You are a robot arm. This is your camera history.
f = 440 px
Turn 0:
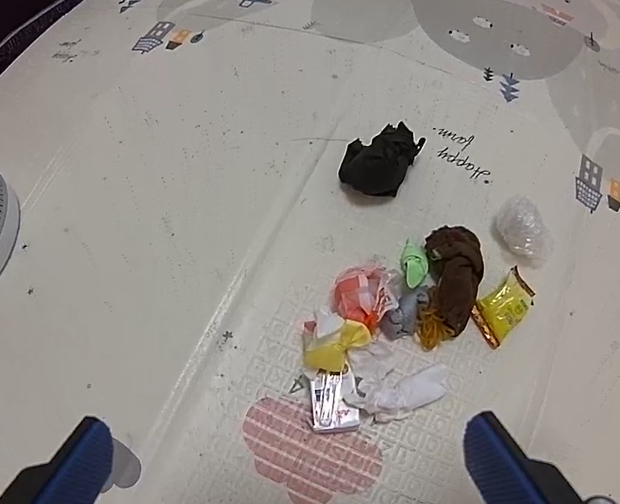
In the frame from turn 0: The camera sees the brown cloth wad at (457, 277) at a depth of 0.464 m.
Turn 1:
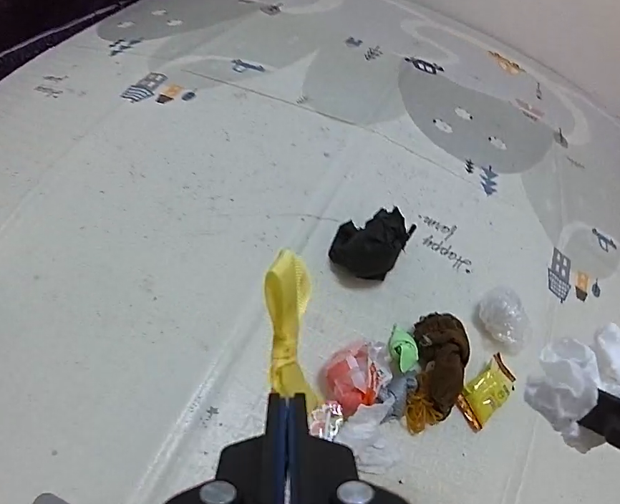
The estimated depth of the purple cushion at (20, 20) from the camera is 0.757 m.
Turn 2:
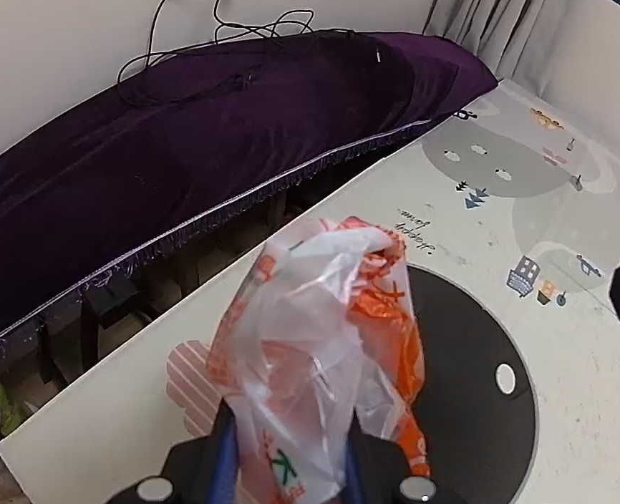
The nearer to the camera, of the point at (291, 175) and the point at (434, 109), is the point at (291, 175).
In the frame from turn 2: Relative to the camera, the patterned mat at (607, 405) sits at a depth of 0.591 m.
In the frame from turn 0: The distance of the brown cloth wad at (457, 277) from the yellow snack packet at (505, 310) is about 0.083 m.
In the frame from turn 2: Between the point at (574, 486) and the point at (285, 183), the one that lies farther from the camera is the point at (285, 183).
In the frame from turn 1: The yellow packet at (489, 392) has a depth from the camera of 0.488 m.
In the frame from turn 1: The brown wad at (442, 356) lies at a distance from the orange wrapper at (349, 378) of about 0.116 m.
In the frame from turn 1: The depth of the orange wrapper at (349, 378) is 0.430 m.
